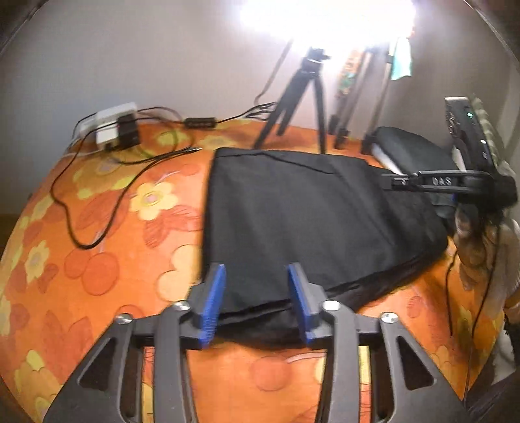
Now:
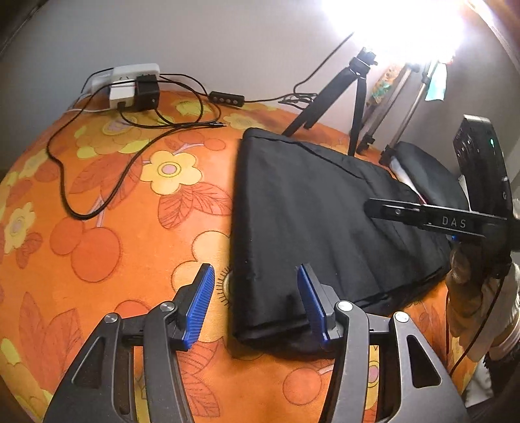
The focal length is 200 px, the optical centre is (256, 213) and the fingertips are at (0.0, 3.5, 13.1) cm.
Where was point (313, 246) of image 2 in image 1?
[274, 249]
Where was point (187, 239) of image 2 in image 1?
[167, 254]
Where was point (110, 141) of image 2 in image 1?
[103, 180]
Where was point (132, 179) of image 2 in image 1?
[123, 211]
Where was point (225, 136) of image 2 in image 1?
[198, 159]
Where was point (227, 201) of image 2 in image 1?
[199, 218]
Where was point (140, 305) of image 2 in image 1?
[135, 309]
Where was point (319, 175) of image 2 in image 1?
[285, 180]
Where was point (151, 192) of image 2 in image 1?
[138, 220]
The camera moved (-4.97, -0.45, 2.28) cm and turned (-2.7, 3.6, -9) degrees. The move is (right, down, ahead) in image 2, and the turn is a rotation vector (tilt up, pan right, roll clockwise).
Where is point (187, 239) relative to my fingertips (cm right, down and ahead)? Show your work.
Match in image 1: (167, 254)
Lens distortion: too large to triangulate
Depth ≈ 15.9 cm
Right of the camera ≈ -5.8 cm
Down from the camera ≈ 2.1 cm
Offset = (right, down, depth) - fingertips = (-5.8, 2.1, 15.9) - (0.0, 3.5, 13.1) = (-5.8, -1.4, 2.8) cm
Between the fingers? no
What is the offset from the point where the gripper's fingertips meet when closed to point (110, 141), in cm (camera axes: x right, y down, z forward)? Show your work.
Match in image 1: (103, 180)
Lens distortion: too large to triangulate
Depth ≈ 21.3 cm
Right of the camera ≈ -20.7 cm
Down from the camera ≈ -10.2 cm
Offset = (right, down, depth) - fingertips = (-20.7, -10.2, 21.3) - (0.0, 3.5, 13.1) = (-20.7, -13.7, 8.2) cm
Between the fingers? no
